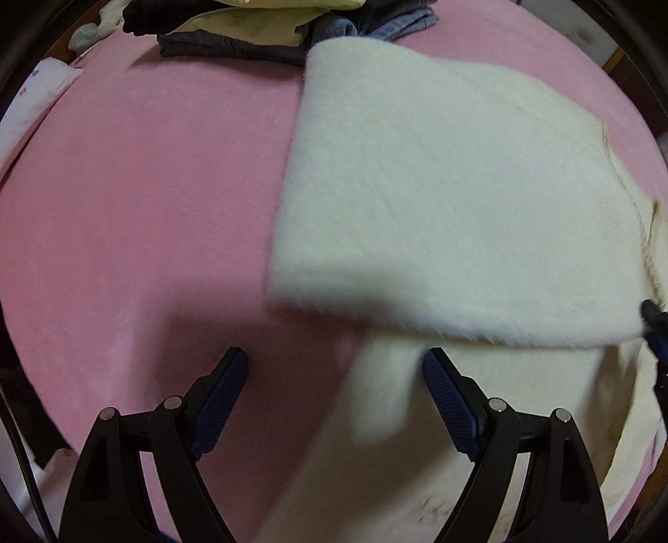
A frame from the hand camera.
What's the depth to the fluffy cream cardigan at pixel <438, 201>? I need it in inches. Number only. 4.4
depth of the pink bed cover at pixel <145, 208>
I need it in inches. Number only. 4.3
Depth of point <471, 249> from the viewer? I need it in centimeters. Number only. 10.8
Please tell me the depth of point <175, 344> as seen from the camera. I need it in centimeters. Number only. 10.4
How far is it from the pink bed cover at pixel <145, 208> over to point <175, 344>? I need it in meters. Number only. 0.076
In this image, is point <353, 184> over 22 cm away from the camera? nope
